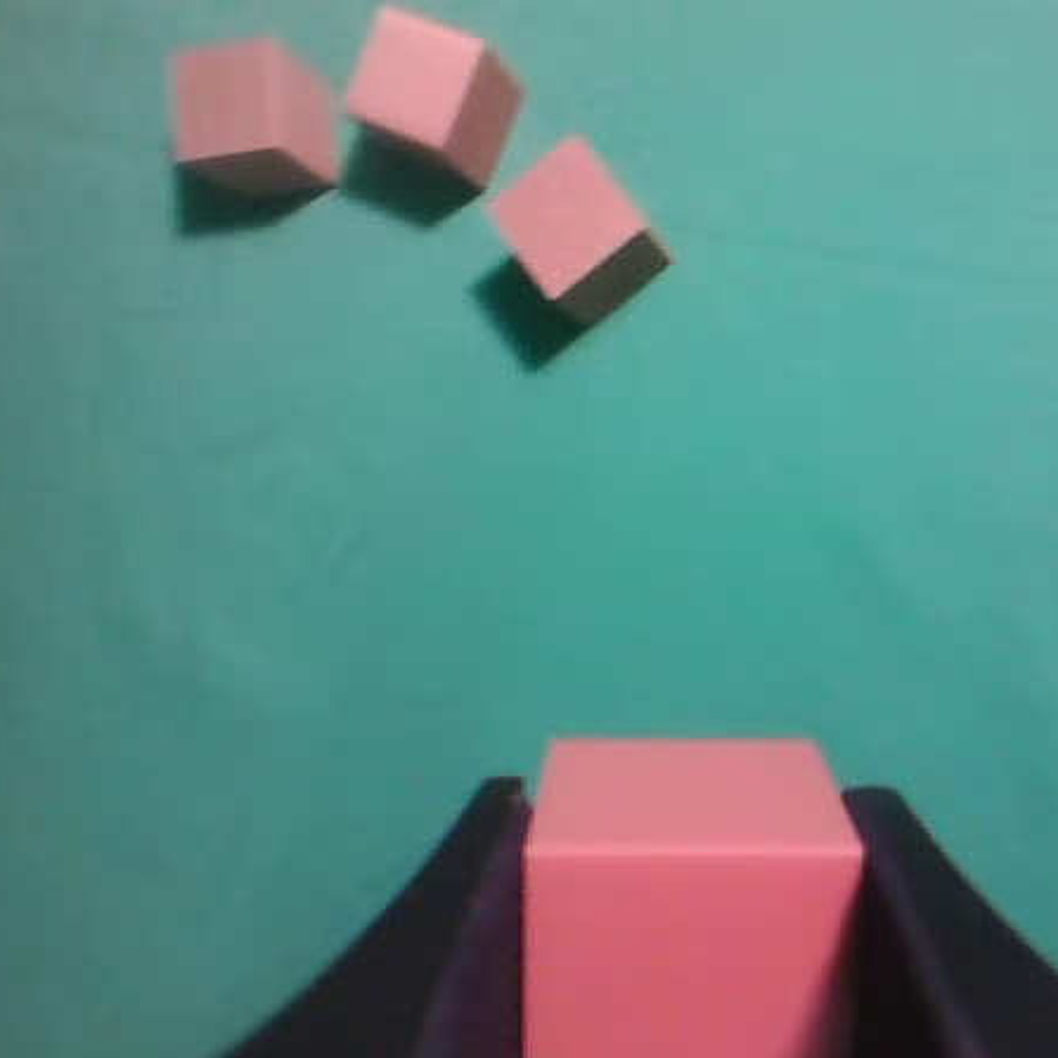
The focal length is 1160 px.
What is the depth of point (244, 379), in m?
0.33
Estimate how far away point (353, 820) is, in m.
0.32
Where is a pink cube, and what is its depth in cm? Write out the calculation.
Pixel: (692, 865)
Endpoints: (526, 938), (848, 938)
Size in the image = 848 - 526 = 322 px
True size ≈ 2.9 cm
Depth = focal length * true size / size in the image = 1160 * 2.9 / 322 = 10.4 cm
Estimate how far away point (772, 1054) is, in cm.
10.5
